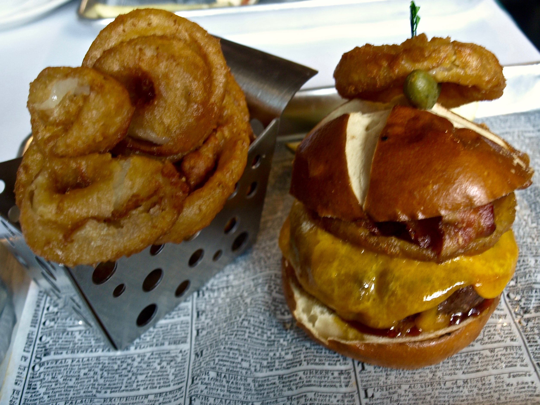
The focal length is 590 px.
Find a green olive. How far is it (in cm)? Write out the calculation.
Pixel: (421, 89)
Endpoints: (411, 72), (432, 107)
Size in the image = √((432 - 411)² + (107 - 72)²) = 41 px
Real size ≈ 1.8 cm
Distance from the camera = focal length × real size / size in the image = 590 × 1.8 / 41 = 25.9 cm
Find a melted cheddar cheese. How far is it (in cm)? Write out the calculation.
Pixel: (385, 274)
Endpoints: (284, 256), (505, 284)
Size in the image = √((505 - 284)² + (284 - 256)²) = 223 px
Real size ≈ 9.9 cm
Distance from the camera = focal length × real size / size in the image = 590 × 9.9 / 223 = 26.2 cm
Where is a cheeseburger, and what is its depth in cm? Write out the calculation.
Pixel: (403, 207)
Endpoints: (376, 364), (433, 40)
Size in the image = √((433 - 376)² + (364 - 40)²) = 329 px
Real size ≈ 14.6 cm
Distance from the camera = focal length × real size / size in the image = 590 × 14.6 / 329 = 26.2 cm
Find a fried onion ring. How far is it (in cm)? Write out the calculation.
Pixel: (428, 56)
Endpoints: (335, 69), (502, 72)
Size in the image = √((502 - 335)² + (72 - 69)²) = 167 px
Real size ≈ 7.5 cm
Distance from the camera = focal length × real size / size in the image = 590 × 7.5 / 167 = 26.5 cm
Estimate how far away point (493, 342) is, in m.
0.296
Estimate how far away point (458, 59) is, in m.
0.260
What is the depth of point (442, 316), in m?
0.269
